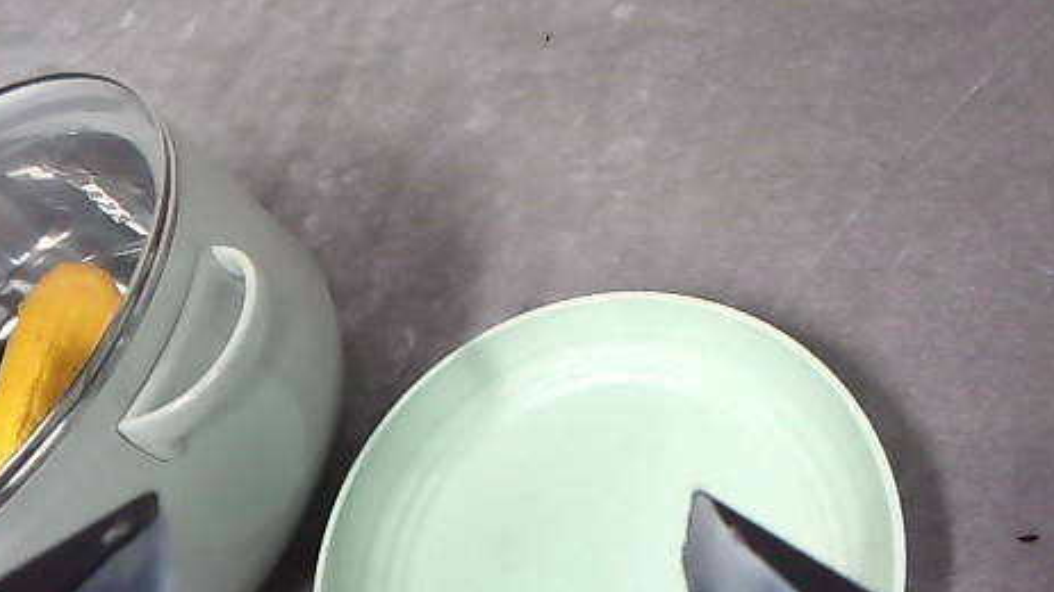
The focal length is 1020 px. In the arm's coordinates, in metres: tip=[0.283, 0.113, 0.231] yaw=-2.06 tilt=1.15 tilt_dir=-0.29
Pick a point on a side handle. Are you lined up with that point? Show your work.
Side handle: at (187, 354)
Where the gripper would land if it went straight down: below the image
Gap right in the image ≈ -0.133 m
Gap up in the image ≈ 0.151 m
Image right, in the arm's axes = (cos(yaw), sin(yaw)) = (cos(-2.06), sin(-2.06)) = (-0.470, -0.883)
Image up, in the arm's axes = (-sin(yaw), cos(yaw)) = (0.883, -0.470)
Move = gap right × image right + gap up × image up = -0.133 × (-0.470, -0.883) + 0.151 × (0.883, -0.470) = (0.196, 0.046) m
New position = tip + move = (0.283, 0.113) + (0.196, 0.046) = (0.479, 0.159) m
Distance to move = √(0.196² + 0.046²) = 0.201 m
Lined up (within 0.02 m)? 0.201 ≥ 0.02, so no
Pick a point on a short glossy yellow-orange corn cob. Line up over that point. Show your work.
Short glossy yellow-orange corn cob: at (48, 365)
Where the gripper would land if it went straight down: below the image
Gap right in the image ≈ -0.230 m
Gap up in the image ≈ 0.200 m
Image right, in the arm's axes = (cos(yaw), sin(yaw)) = (cos(-2.06), sin(-2.06)) = (-0.470, -0.883)
Image up, in the arm's axes = (-sin(yaw), cos(yaw)) = (0.883, -0.470)
Move = gap right × image right + gap up × image up = -0.230 × (-0.470, -0.883) + 0.200 × (0.883, -0.470) = (0.285, 0.109) m
New position = tip + move = (0.283, 0.113) + (0.285, 0.109) = (0.568, 0.222) m
Distance to move = √(0.285² + 0.109²) = 0.305 m
Lined up already (within 0.02 m)? 0.305 ≥ 0.02, so no
